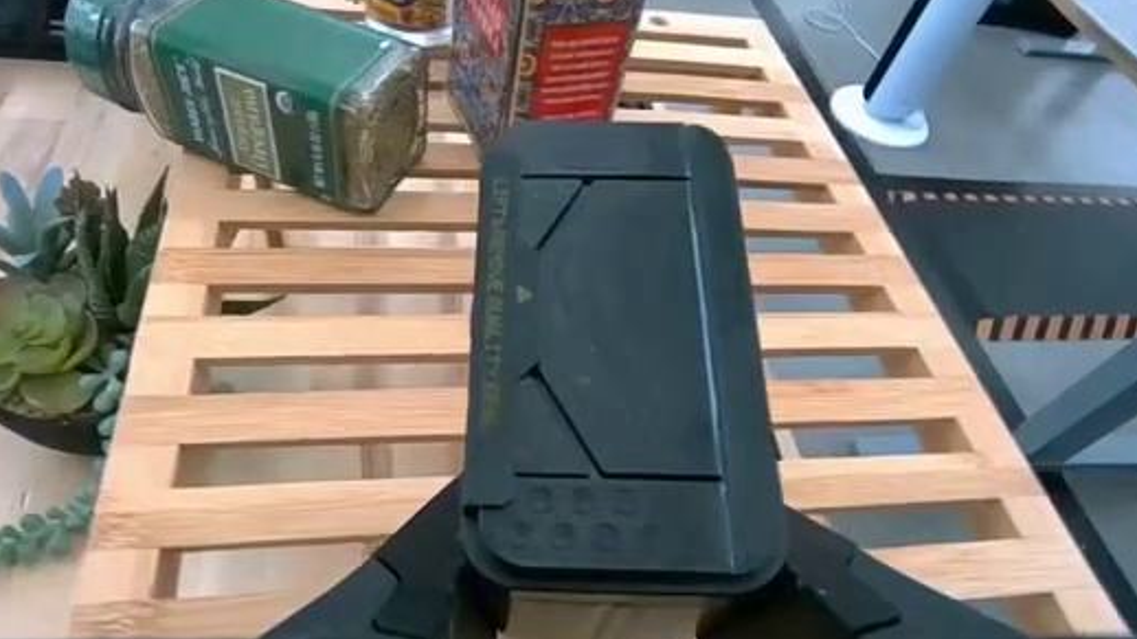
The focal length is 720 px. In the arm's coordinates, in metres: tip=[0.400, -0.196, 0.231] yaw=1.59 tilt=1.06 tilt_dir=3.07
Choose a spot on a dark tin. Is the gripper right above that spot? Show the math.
Dark tin: pixel (620, 363)
Going straight down, the gripper lands at: (586, 499)
Error right in the picture ~ -0.006 m (as if seen from straight overhead; perspective puts the point's pixel right of the landing spot)
Error up in the picture ~ -0.008 m (as if seen from straight overhead; perspective puts the point's pixel above the landing spot)
Picture right, in the arm's axes = (cos(yaw), sin(yaw)) = (cos(1.59), sin(1.59)) = (-0.019, 1.000)
Picture up, in the arm's axes = (-sin(yaw), cos(yaw)) = (-1.000, -0.019)
Move = error right * picture right + error up * picture up = -0.006 * (-0.019, 1.000) + (-0.008) * (-1.000, -0.019) = (0.008, -0.006) m
Goal = tip + move = (0.400, -0.196) + (0.008, -0.006) = (0.408, -0.202) m
Distance to move = sqrt(0.008**2 + (-0.006)**2) = 0.010 m
Lined up (within 0.02 m)? 0.010 < 0.02, so yes
